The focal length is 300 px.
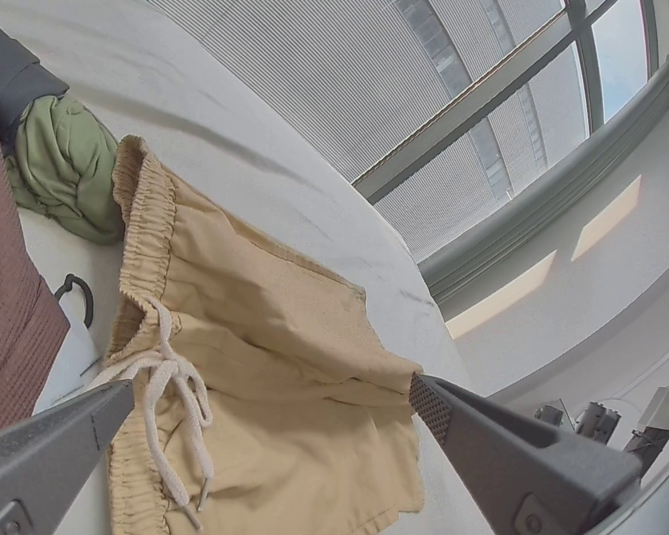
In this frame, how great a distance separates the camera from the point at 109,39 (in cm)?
29.8

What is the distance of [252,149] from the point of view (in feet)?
1.683

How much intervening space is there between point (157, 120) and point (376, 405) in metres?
0.474

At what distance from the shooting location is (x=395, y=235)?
1540 mm

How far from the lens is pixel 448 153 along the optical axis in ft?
4.742

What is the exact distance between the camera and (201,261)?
0.173 metres

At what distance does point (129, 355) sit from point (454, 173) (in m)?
1.705

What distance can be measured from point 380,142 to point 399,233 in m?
0.549

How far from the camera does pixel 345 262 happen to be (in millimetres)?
618

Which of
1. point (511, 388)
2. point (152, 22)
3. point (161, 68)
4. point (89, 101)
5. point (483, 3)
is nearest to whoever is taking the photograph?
point (89, 101)

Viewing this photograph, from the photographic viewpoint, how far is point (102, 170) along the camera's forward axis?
163mm

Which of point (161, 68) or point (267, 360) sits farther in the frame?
point (161, 68)

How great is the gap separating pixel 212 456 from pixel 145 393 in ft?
0.224

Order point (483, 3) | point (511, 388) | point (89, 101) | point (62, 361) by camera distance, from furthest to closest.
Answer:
point (511, 388), point (483, 3), point (89, 101), point (62, 361)

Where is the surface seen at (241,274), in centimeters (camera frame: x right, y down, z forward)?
(-5.9, 0.5, 18.4)

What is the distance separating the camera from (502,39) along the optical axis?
1.126m

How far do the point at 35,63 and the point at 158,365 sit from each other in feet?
0.850

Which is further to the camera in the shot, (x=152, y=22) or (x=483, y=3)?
(x=483, y=3)

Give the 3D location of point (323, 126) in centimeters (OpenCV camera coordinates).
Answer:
(-3.4, -62.6, 124.3)

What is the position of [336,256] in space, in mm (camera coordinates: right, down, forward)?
(4, -21, 589)

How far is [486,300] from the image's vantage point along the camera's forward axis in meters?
2.063

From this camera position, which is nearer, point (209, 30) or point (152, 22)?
point (152, 22)

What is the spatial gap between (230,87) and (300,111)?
52.5 cm
